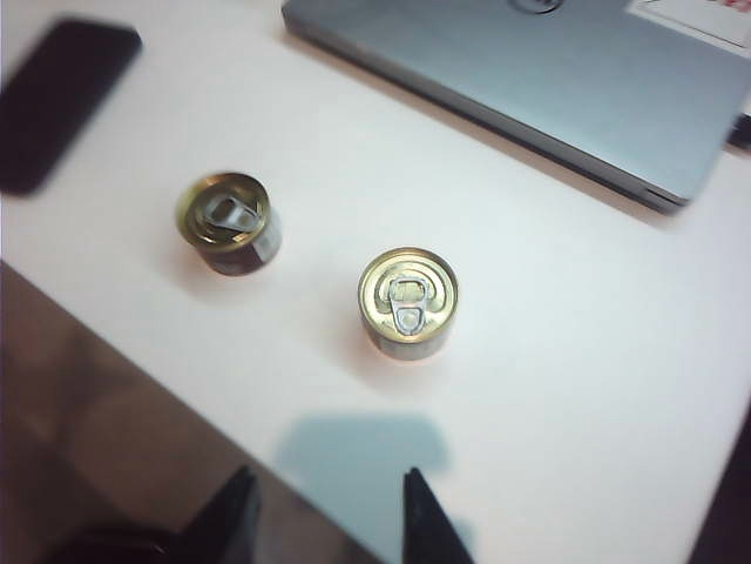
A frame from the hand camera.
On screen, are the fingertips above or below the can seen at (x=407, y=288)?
In the picture, the fingertips are below the can seen at (x=407, y=288).
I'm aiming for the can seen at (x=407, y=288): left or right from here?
Aligning the TCP with the can seen at (x=407, y=288) requires a shift to the right.
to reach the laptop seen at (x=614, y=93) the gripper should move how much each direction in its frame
To touch the laptop seen at (x=614, y=93), the robot must shift its gripper 15.9 centimetres to the right, 0.0 centimetres up and 31.5 centimetres forward.
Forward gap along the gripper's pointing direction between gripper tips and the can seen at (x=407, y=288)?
Looking down the gripper's axis, the fingertips are behind the can seen at (x=407, y=288) by 18.3 centimetres.
